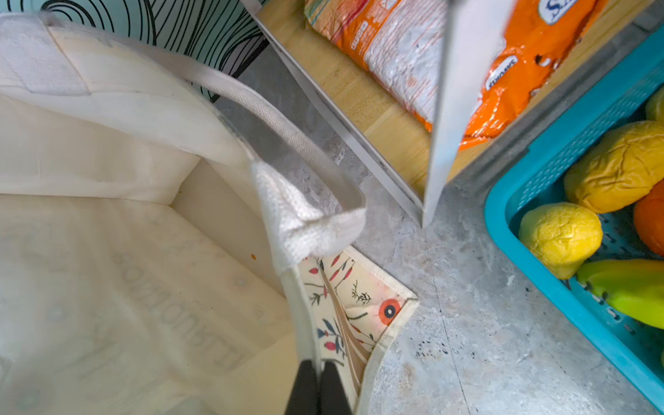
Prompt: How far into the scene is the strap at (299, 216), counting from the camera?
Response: About 10.5cm from the camera.

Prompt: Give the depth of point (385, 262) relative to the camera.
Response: Roughly 34.9cm from the viewpoint.

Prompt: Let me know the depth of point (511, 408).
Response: Around 30.1cm.

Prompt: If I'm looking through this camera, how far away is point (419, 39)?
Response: Estimated at 17.7cm.

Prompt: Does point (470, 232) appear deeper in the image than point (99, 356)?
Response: yes

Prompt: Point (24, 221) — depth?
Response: I'd say 24.2cm.

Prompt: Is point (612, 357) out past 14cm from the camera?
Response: yes

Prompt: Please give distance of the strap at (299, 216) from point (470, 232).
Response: About 27.5cm apart.

